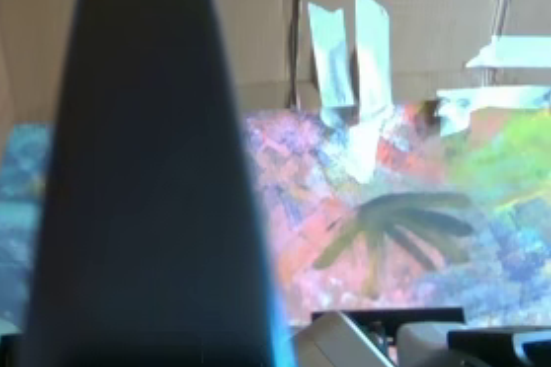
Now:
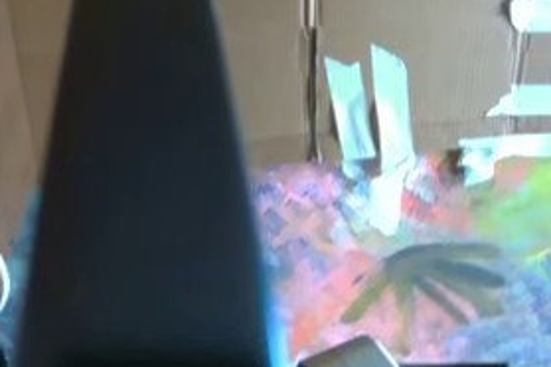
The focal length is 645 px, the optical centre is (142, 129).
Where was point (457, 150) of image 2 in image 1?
[434, 101]
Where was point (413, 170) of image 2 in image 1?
[390, 120]
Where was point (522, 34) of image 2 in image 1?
out of view
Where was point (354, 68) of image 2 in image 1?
[337, 14]
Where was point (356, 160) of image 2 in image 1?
[335, 108]
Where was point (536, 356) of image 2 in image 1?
[497, 301]
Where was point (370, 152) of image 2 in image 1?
[349, 101]
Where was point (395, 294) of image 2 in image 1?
[367, 241]
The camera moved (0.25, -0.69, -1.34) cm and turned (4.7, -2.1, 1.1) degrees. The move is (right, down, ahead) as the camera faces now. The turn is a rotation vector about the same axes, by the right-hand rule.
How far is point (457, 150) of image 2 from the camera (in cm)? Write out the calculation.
Match in image 1: (434, 101)
Lens distortion: small
With the camera's turn undone = (434, 101) rotated by (-4.7, 2.1, -1.1) degrees = (463, 148)
Shift in x = 463 - 457 = 6 px, too small to triangulate
Estimated depth: about 102.9 cm
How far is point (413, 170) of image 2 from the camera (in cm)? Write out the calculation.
Match in image 1: (390, 120)
Lens distortion: small
With the camera's turn undone = (390, 120) rotated by (-4.7, 2.1, -1.1) degrees = (418, 168)
Shift in x = 418 - 413 = 5 px, too small to triangulate
Estimated depth: about 104.5 cm
